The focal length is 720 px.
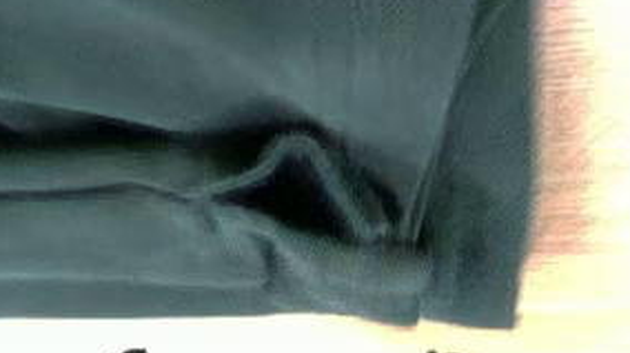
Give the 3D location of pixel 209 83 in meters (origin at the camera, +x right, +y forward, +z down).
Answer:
(-0.020, 0.134, -0.018)

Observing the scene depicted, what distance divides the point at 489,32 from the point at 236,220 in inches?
2.64

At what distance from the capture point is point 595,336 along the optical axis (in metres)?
0.190

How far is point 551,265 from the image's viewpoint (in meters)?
0.169

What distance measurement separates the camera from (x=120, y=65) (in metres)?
0.132

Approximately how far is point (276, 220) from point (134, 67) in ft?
0.146

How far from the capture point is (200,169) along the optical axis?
148 millimetres

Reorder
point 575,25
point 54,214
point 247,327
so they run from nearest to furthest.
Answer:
point 575,25
point 54,214
point 247,327

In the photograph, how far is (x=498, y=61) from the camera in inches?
4.90

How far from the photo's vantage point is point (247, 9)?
0.392 ft

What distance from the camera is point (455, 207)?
0.155 metres

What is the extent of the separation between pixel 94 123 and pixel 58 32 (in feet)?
0.078

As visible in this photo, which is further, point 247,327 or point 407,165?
point 247,327

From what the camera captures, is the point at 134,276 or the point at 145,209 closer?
the point at 145,209

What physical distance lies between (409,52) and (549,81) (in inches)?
1.05

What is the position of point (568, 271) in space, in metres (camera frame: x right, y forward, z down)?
(0.059, 0.171, 0.022)

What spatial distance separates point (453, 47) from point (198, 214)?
6.7 centimetres

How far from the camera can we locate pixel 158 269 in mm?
174

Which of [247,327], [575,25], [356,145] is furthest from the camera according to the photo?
[247,327]

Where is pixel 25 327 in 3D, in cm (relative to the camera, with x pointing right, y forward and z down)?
(-8.6, 21.5, 4.4)

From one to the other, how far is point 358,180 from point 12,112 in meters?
0.072

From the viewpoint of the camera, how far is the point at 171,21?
0.123 metres

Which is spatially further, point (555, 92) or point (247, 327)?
point (247, 327)
